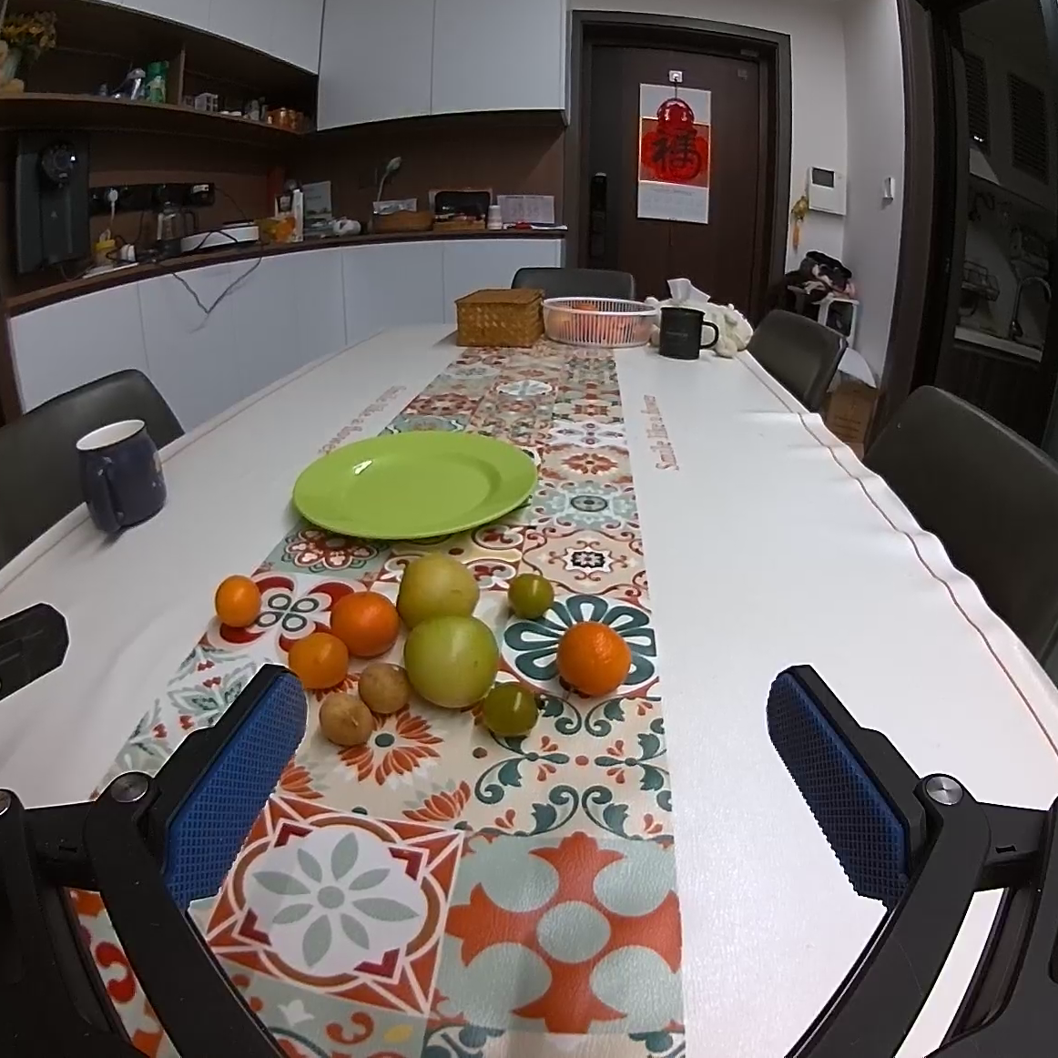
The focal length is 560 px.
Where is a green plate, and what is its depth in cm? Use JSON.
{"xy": [420, 484], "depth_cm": 51.6}
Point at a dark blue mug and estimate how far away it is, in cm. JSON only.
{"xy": [121, 476], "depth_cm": 41.4}
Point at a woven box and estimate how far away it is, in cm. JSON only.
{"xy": [491, 316], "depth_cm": 108.2}
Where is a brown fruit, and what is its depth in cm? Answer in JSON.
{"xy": [384, 690], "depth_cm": 26.5}
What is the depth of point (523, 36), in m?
1.586
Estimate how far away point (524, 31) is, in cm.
157.5
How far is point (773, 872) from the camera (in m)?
0.189
